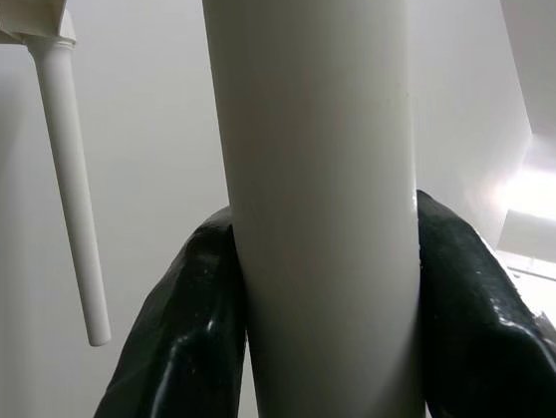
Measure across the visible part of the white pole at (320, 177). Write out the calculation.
True size ≈ 3.1 cm
Edges: (228, 182), (414, 172)
Size in pixels = √((414 - 228)² + (182 - 172)²) = 186 px
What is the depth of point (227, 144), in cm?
6.6
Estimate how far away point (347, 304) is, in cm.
6.1
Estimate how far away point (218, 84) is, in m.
0.065
